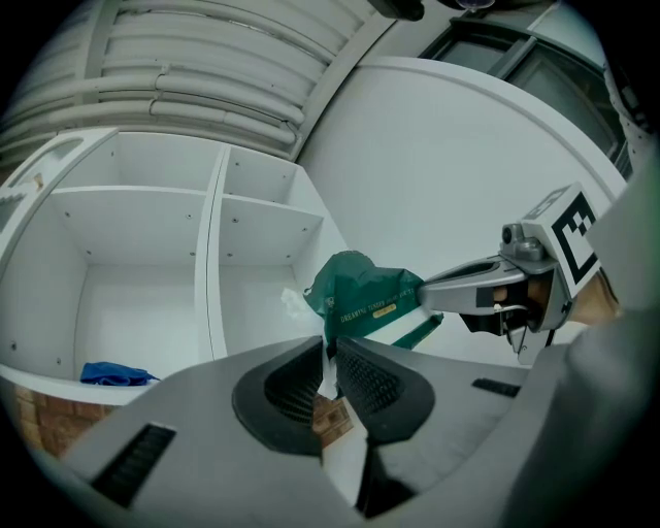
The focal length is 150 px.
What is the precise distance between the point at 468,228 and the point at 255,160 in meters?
0.746

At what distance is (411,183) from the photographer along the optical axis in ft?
1.757

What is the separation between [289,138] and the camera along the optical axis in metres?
0.895

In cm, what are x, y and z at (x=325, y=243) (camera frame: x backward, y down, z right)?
(-41.6, -5.0, -1.4)

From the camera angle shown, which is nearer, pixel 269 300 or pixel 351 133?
pixel 269 300

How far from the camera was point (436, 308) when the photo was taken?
0.135 m

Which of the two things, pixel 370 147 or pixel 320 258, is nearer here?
pixel 320 258

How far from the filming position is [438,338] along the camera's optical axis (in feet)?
1.509

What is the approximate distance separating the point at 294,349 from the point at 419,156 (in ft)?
2.405

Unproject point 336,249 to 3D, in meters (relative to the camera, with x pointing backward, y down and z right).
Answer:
(-0.385, -0.033, 0.016)

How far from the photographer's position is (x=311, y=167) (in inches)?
42.58

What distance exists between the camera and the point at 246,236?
0.359 metres

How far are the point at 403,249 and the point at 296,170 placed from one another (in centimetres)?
52.1

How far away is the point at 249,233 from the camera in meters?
0.353

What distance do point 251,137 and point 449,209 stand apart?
1.250 metres

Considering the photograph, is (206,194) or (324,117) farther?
(324,117)

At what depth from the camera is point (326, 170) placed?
94.6cm
